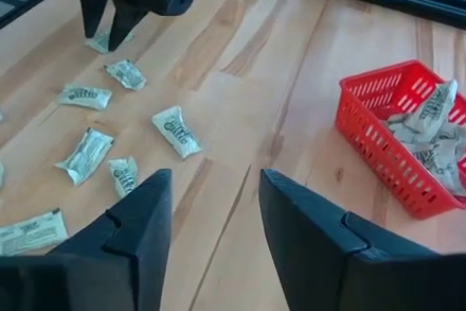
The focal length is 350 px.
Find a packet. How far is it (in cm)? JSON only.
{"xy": [81, 163], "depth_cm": 31.7}
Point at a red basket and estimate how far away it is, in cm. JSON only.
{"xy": [384, 92], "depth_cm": 38.2}
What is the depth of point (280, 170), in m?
0.34
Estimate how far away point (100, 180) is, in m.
0.31
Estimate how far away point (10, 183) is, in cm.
30.5
